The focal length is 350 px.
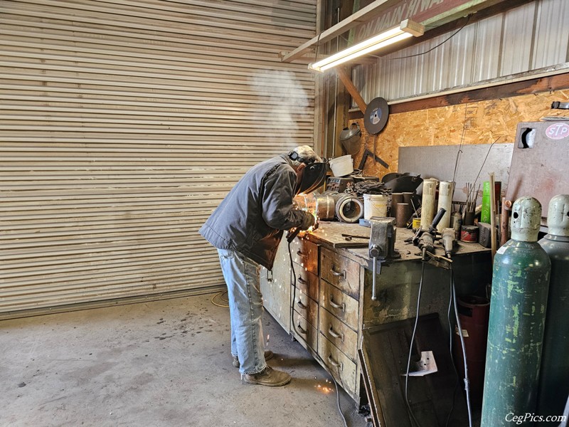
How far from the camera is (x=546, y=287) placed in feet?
5.41

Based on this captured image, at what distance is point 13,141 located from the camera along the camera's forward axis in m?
3.77

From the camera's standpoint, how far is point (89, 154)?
4.06 m

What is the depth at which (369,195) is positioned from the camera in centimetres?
318

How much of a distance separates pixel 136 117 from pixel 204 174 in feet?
3.39

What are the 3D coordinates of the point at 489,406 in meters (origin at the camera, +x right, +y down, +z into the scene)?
(1.03, 0.96, 1.77)

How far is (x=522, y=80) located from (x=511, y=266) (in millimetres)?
2061

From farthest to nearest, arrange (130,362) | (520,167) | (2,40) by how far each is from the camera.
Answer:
1. (2,40)
2. (130,362)
3. (520,167)

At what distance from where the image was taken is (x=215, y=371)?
2.94 m

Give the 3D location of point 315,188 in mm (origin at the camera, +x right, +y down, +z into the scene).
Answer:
(257, -204, 2941)

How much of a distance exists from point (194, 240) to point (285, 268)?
1767 millimetres

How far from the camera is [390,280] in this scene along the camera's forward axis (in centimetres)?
226

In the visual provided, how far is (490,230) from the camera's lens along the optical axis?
2441 millimetres

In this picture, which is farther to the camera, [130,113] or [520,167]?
[130,113]

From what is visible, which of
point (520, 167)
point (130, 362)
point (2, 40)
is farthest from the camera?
point (2, 40)

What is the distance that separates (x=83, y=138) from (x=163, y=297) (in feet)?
6.93

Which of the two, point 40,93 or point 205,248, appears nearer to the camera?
point 40,93

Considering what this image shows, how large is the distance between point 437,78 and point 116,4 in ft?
11.8

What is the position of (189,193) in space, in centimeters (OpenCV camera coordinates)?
(-121, -26, 452)

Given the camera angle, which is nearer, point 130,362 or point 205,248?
point 130,362

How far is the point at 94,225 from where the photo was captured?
13.7 feet

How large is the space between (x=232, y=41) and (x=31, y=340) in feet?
13.1

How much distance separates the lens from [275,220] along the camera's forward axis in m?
2.49
